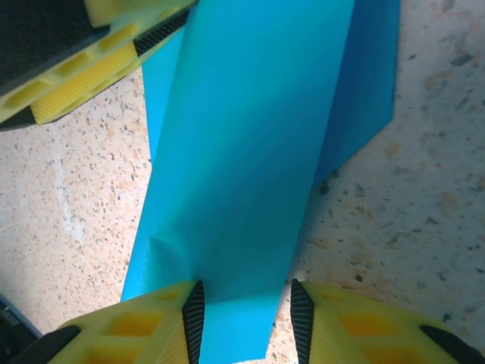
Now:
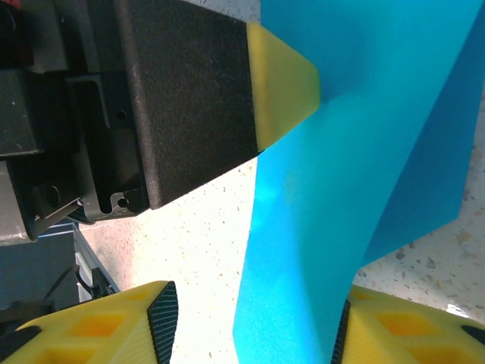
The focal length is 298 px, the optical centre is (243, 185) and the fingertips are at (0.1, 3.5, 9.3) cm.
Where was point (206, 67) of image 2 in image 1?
out of view
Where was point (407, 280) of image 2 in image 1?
[335, 219]
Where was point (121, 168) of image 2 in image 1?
out of view
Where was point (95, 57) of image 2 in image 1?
out of view
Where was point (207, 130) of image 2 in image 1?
out of view
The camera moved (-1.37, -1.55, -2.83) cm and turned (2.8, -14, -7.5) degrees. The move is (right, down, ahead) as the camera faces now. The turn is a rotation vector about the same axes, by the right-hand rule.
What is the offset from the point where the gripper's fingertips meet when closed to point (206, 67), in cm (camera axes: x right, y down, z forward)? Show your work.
Same point in image 1: out of view, so can't triangulate
Estimated depth ≈ 7.6 cm
Right of the camera = (x - centre x) * depth / focal length = (206 - 243) * 7.6 / 298 = -0.9 cm
Down from the camera = (y - centre y) * depth / focal length = (67 - 185) * 7.6 / 298 = -3.0 cm
From the fingertips = (right, down, depth) - fingertips = (-0.9, -3.0, 7.6) - (0.1, 3.5, 9.3) = (-1.0, -6.5, -1.7) cm
Between the fingers? no
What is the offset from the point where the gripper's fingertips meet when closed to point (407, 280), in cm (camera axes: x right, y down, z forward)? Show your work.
Same point in image 1: (335, 219)
Lens distortion: small
With the camera's turn undone = (335, 219) rotated by (-2.8, 14, 7.5) degrees = (417, 257)
Shift in y = 257 - 280 = -23 px
Pixels from centre = 257 - 185 = 72 px
Depth = (focal length * move down - pixels from centre * move ahead) / shift = (298 * (-1.55) - 72 * (-2.83)) / (-23) = (-461.9 - (-203.76)) / (-23) = -258.14 / (-23) = 11.2 cm
Right of the camera = (x - centre x) * depth / focal length = (407 - 243) * 11.2 / 298 = 6.2 cm
Down from the camera = (y - centre y) * depth / focal length = (280 - 185) * 11.2 / 298 = 3.6 cm
From the fingertips = (right, down, depth) - fingertips = (6.2, 3.6, 11.2) - (0.1, 3.5, 9.3) = (6.1, 0.1, 1.9) cm
Between the fingers? no
